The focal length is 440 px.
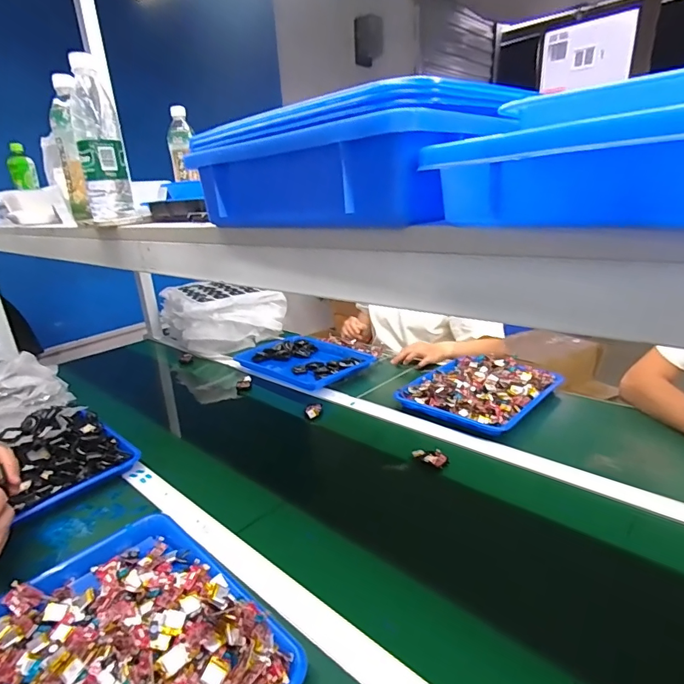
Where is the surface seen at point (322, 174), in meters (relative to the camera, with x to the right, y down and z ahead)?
(-0.014, -0.112, 0.298)

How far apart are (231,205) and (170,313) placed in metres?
1.025

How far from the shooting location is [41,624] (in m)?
0.451

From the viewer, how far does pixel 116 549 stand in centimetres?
55.2

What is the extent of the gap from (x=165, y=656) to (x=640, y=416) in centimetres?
85.5

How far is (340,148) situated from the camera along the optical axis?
275mm

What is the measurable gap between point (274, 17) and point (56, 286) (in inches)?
61.95

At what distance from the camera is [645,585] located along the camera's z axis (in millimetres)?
660

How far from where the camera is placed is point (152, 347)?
148.9 centimetres

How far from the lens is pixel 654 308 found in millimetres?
230

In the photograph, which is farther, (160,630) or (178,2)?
(178,2)

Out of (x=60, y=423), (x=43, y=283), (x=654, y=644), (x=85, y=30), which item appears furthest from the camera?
(x=43, y=283)

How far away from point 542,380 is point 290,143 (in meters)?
0.804

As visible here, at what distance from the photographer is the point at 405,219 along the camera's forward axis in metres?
0.280

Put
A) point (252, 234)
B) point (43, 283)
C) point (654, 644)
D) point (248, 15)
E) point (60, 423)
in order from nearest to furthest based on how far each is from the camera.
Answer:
point (252, 234) < point (654, 644) < point (60, 423) < point (43, 283) < point (248, 15)

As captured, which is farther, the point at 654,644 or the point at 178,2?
the point at 178,2

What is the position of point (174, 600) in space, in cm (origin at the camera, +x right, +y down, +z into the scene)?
(-17.8, 27.3, 43.8)

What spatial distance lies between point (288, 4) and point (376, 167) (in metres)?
2.330

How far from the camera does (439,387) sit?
0.912 m

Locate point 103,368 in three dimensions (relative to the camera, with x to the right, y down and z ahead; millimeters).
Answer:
(-786, 87, 1384)

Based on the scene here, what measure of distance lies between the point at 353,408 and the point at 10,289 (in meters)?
1.116

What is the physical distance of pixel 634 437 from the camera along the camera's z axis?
0.797 m

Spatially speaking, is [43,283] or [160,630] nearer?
[160,630]
